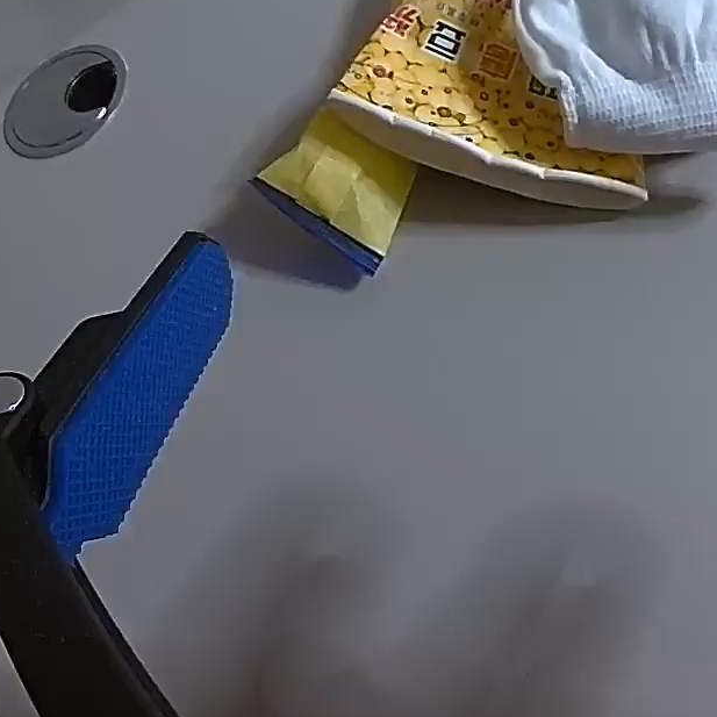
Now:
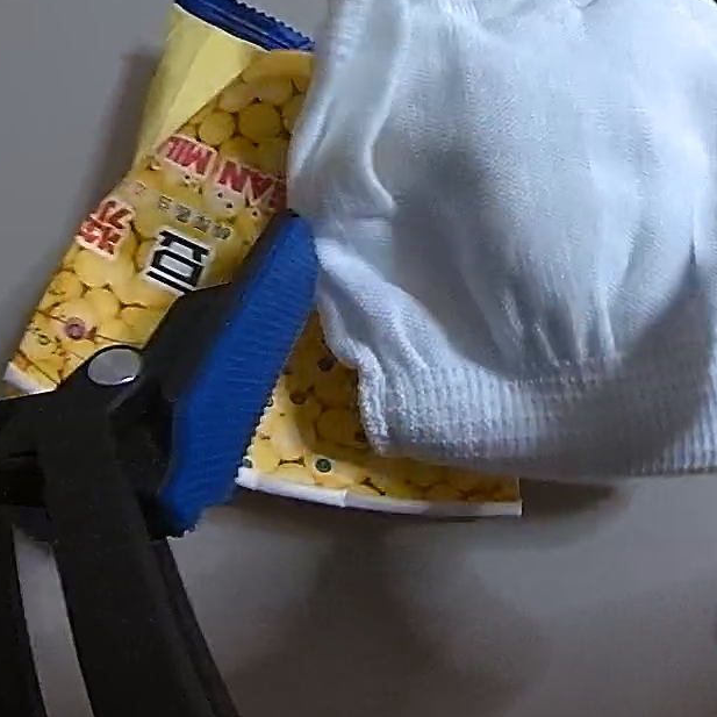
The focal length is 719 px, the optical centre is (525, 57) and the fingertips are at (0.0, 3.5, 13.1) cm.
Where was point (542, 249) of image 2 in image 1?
[659, 6]
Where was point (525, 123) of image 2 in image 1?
out of view
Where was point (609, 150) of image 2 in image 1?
out of view
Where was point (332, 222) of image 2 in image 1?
[542, 6]
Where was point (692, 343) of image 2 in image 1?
out of view
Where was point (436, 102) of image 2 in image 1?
out of view
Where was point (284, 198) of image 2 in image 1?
[511, 1]
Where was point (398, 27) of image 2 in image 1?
out of view
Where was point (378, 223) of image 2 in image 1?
[568, 6]
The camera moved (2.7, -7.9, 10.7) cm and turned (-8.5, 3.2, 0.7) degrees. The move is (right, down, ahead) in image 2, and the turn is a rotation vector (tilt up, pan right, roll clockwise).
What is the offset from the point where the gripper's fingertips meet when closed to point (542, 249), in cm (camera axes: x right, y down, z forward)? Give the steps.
Match in image 1: (659, 6)
Lens distortion: small
Without the rotation = (659, 6) rotated by (8.5, -3.2, -0.7) degrees = (619, -104)
Parallax in y = -104 − 249 = -353 px
Pixels from centre = -104 − 57 = -161 px
Depth = (focal length × move down − pixels from centre × move ahead) / parallax = (719 × (-7.9) − (-161) × 10.7) / (-353) = (-5680.1 − (-1722.7)) / (-353) = -3957.4 / (-353) = 11.2 cm
Right of the camera = (x − centre x) × depth / focal length = (542 − 525) × 11.2 / 719 = 0.3 cm
Down from the camera = (y − centre y) × depth / focal length = (249 − 57) × 11.2 / 719 = 3.0 cm
From the fingertips = (right, down, depth) − fingertips = (0.3, 3.0, 11.2) − (0.0, 3.5, 13.1) = (0.3, -0.5, -1.9) cm
If I closed now, would that point be between the fingertips? yes
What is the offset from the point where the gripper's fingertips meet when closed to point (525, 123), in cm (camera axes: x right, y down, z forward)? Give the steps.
Match in image 1: out of view, so can't triangulate
Estimated depth ≈ 11.6 cm
Right of the camera = (x − centre x) × depth / focal length = (525 − 525) × 11.6 / 719 = 0.0 cm
Down from the camera = (y − centre y) × depth / focal length = (123 − 57) × 11.6 / 719 = 1.1 cm
From the fingertips = (right, down, depth) − fingertips = (0.0, 1.1, 11.6) − (0.0, 3.5, 13.1) = (0.0, -2.4, -1.5) cm
If I closed now, would that point be between the fingertips? no
